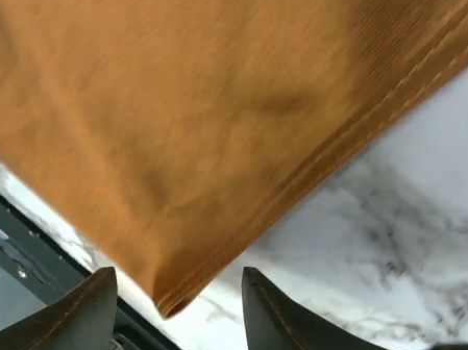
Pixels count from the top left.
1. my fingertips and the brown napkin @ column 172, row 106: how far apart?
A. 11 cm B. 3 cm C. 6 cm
C.
